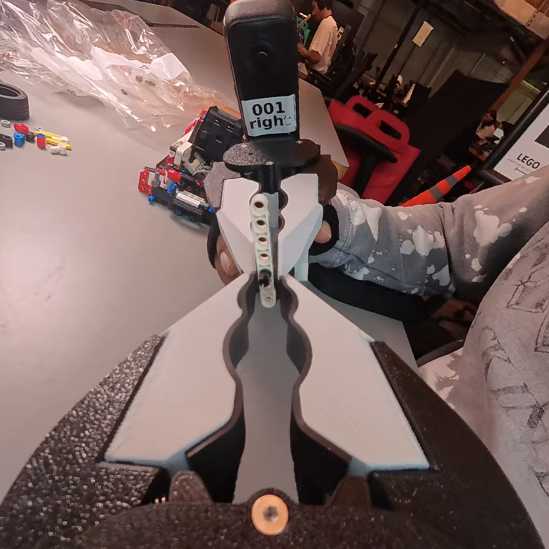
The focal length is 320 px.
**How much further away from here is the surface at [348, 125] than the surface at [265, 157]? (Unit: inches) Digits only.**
37.0

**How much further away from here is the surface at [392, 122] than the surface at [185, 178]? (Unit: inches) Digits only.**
31.2

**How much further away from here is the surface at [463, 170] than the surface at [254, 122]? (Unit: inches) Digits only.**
78.6

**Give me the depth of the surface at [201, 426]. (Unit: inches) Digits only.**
2.6

